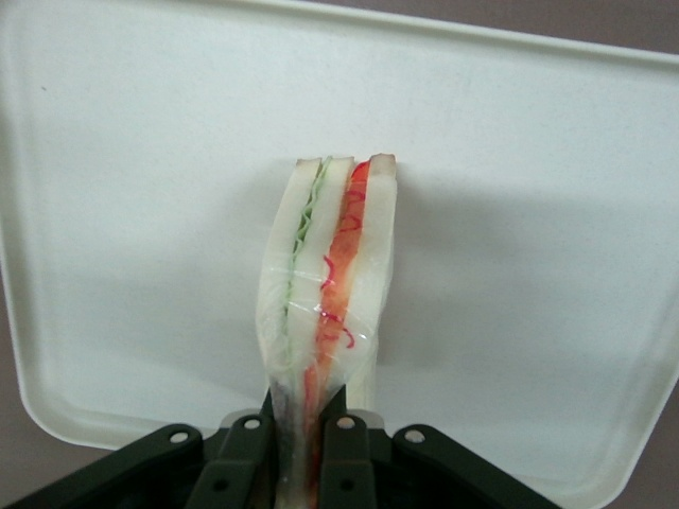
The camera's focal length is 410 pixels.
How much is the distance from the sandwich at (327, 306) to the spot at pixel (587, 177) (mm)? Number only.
150
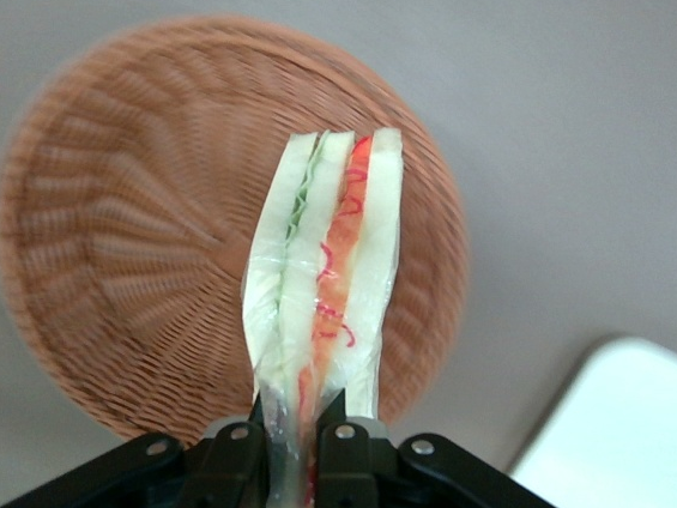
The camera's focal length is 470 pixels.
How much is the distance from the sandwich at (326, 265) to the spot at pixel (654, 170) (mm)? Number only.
278
